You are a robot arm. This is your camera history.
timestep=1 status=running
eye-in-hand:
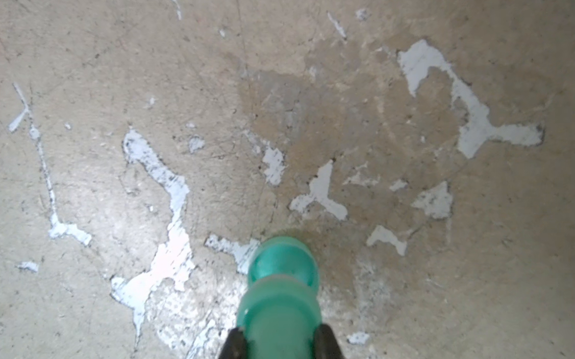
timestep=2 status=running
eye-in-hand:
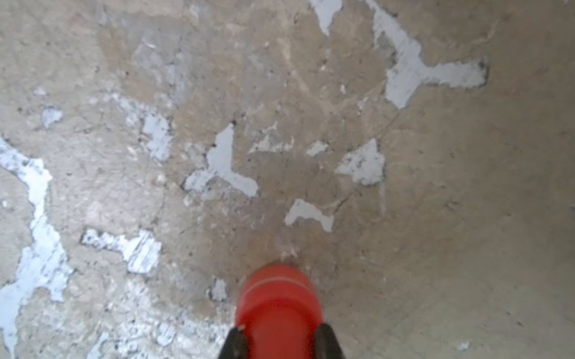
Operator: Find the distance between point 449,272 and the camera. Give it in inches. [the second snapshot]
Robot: Looks like 4.8 in.
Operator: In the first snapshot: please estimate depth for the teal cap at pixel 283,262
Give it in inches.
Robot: 4.9 in.
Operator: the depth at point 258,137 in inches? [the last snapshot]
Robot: That's 4.0 in.
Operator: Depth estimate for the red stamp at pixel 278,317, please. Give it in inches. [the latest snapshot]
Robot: It's 3.7 in away.
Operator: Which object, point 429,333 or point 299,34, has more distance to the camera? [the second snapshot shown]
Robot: It's point 429,333.
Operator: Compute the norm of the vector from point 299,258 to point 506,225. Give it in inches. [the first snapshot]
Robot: It comes to 3.2 in.
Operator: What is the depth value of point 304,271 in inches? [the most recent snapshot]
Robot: Its depth is about 4.6 in.
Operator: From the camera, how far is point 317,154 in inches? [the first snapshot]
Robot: That's 5.0 in.
